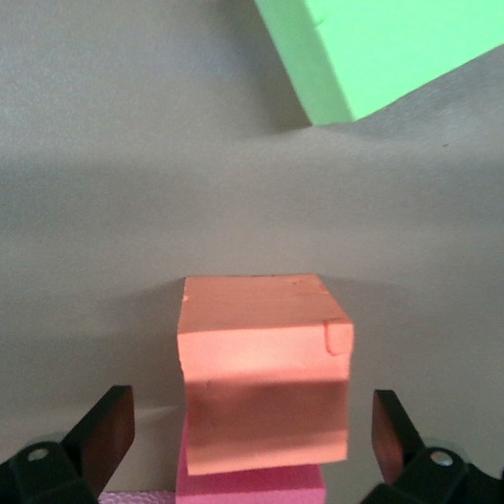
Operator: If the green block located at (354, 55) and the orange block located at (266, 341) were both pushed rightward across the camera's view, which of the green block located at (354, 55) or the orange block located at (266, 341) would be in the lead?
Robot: the green block
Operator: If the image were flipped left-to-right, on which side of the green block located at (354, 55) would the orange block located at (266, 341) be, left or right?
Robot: right
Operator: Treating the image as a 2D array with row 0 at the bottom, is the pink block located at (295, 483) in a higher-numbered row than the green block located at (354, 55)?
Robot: no
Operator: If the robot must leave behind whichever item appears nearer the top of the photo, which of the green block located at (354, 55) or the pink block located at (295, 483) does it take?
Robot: the pink block
